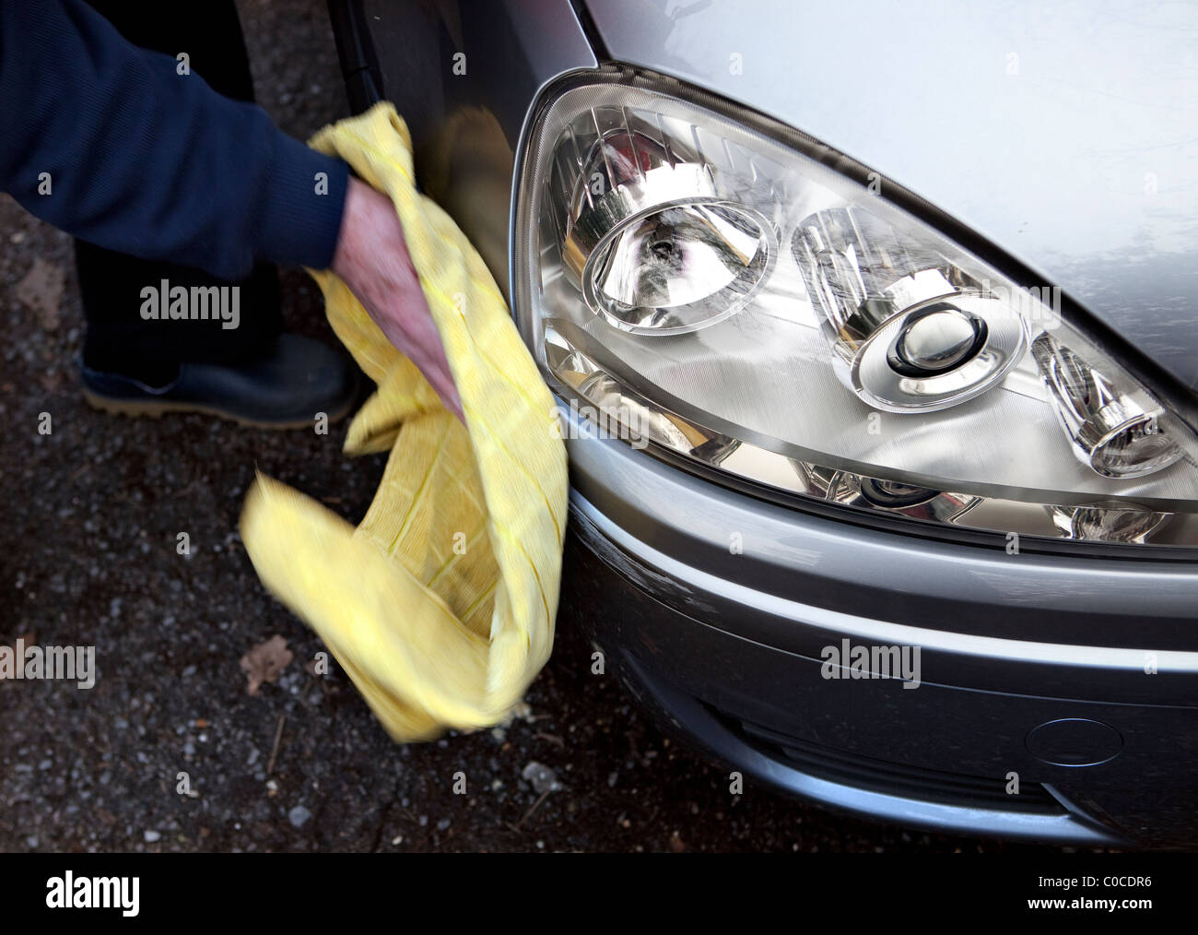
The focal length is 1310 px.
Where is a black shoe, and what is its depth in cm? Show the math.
Location: (240, 387)
Edge pixels: (85, 396), (356, 380)
Size in the image = √((356 - 85)² + (396 - 380)²) = 271 px
Physical size ≈ 28.6 cm
Distance = focal length × physical size / size in the image = 1310 × 28.6 / 271 = 138.3 cm
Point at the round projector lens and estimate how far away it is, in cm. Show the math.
Location: (678, 267)
Edge pixels: (585, 294), (769, 241)
Size in the image = √((769 - 585)² + (294 - 241)²) = 191 px
Physical size ≈ 12.0 cm
Distance = focal length × physical size / size in the image = 1310 × 12.0 / 191 = 82.3 cm
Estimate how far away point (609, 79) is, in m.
0.82
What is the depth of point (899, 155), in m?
0.77
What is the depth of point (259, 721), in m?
1.25
